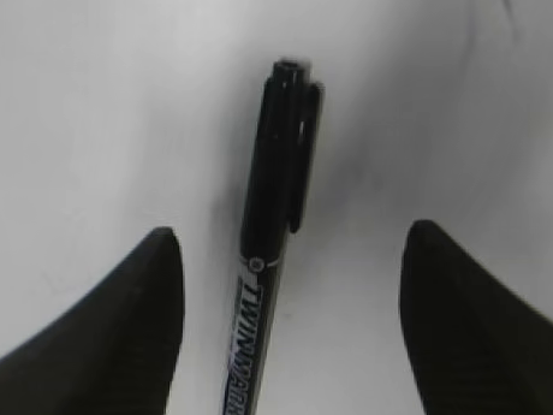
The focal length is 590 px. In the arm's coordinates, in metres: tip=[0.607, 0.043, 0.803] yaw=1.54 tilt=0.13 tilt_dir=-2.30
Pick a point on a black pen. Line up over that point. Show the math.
Black pen: at (290, 112)
Where the gripper would land: (303, 210)
Offset right in the image ≈ -0.003 m
Offset up in the image ≈ 0.027 m
Image right, in the arm's axes = (cos(yaw), sin(yaw)) = (cos(1.54), sin(1.54)) = (0.031, 1.000)
Image up, in the arm's axes = (-sin(yaw), cos(yaw)) = (-1.000, 0.031)
Move = offset right * image right + offset up * image up = -0.003 * (0.031, 1.000) + 0.027 * (-1.000, 0.031) = (-0.027, -0.002) m
Target = tip + move = (0.607, 0.043) + (-0.027, -0.002) = (0.580, 0.041) m
Distance to move = sqrt((-0.027)^2 + (-0.002)^2) = 0.027 m
Lined up to begin with (within 0.02 m)? 0.027 >= 0.02, so no
